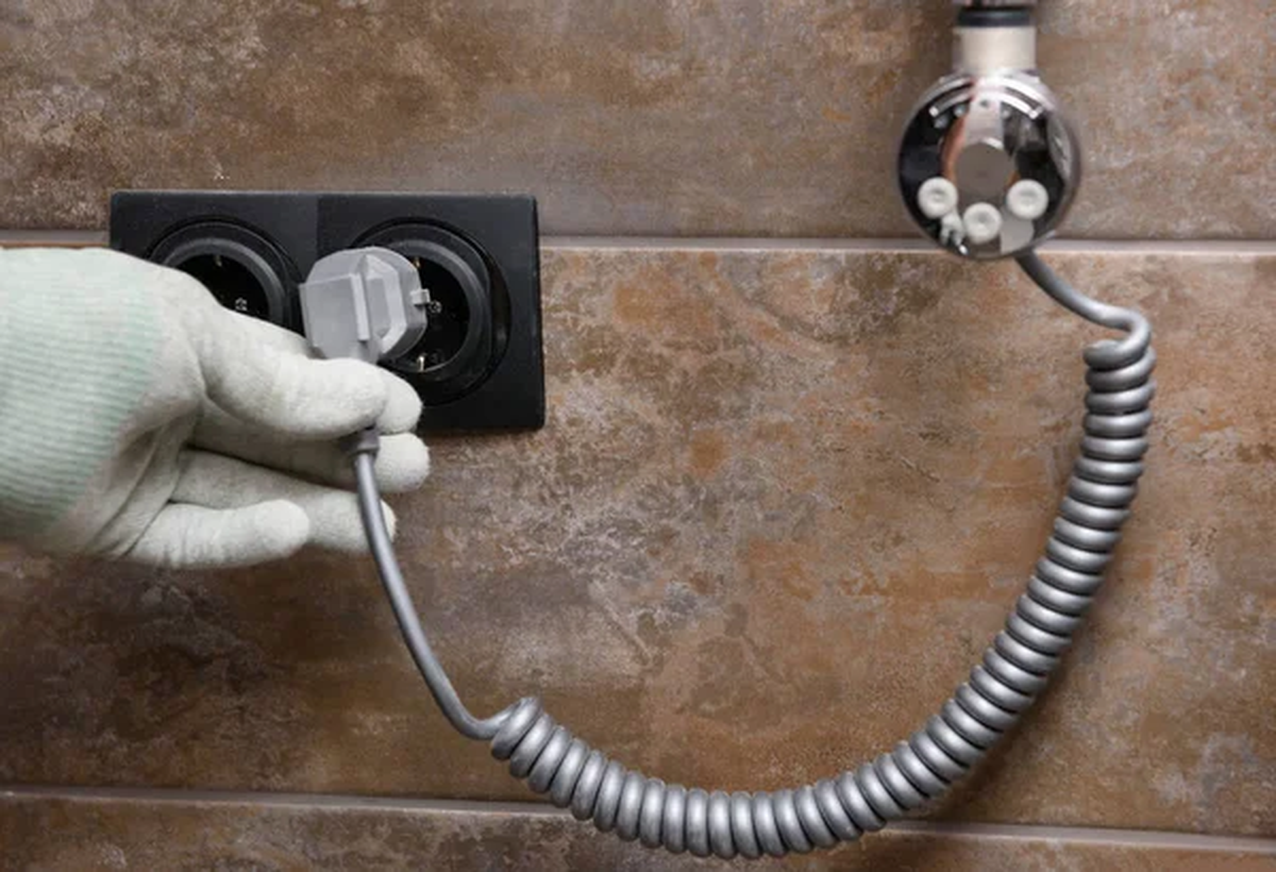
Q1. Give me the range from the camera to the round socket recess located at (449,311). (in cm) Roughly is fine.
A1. approx. 74 centimetres

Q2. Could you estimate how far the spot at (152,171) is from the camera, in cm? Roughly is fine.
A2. approx. 75 centimetres

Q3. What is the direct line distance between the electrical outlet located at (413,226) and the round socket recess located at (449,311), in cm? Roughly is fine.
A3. approx. 3 centimetres

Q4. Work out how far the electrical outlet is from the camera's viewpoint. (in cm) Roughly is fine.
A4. approx. 74 centimetres

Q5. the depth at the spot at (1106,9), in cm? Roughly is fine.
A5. approx. 69 centimetres

